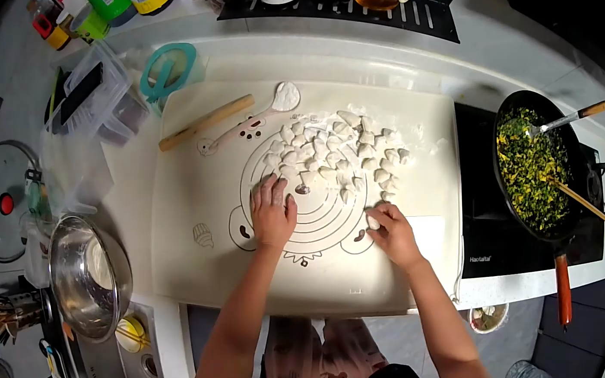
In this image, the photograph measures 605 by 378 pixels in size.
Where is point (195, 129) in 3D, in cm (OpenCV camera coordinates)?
(-24.3, -13.5, 55.6)

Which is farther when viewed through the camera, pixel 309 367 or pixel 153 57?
pixel 153 57

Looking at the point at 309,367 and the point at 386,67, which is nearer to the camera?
the point at 309,367

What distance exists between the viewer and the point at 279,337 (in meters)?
0.633

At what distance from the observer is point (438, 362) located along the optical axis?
0.319 m

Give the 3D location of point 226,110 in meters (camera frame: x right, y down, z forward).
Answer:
(-0.171, -0.171, 0.553)

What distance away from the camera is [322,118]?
22.13 inches

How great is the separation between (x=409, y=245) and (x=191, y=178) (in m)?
0.470

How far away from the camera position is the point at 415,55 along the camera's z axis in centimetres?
52.4

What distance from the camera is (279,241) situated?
0.488 meters

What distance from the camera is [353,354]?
0.507 metres

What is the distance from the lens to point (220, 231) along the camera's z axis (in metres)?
0.532

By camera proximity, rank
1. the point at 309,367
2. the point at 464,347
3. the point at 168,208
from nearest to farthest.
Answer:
the point at 464,347, the point at 309,367, the point at 168,208

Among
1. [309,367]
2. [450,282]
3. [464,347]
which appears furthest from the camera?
[450,282]

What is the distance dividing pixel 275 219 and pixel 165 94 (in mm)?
359

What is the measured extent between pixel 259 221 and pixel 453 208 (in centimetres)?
41.3

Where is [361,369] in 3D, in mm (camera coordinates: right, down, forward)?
(103, 352, 424)

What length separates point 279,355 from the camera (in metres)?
0.522

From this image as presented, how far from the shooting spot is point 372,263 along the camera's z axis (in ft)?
1.685

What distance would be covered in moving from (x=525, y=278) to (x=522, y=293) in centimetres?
4.2

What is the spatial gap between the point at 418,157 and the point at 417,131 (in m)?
0.061

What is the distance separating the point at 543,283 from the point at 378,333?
3.039ft
